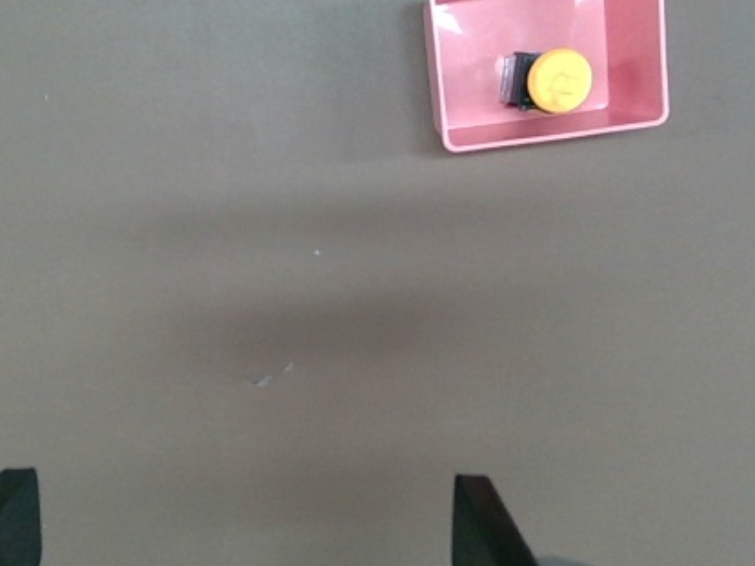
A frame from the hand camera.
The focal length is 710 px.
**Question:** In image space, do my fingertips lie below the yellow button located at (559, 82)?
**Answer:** Yes

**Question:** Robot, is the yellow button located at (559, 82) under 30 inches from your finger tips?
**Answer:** Yes

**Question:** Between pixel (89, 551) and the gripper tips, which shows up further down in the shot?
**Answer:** Pixel (89, 551)

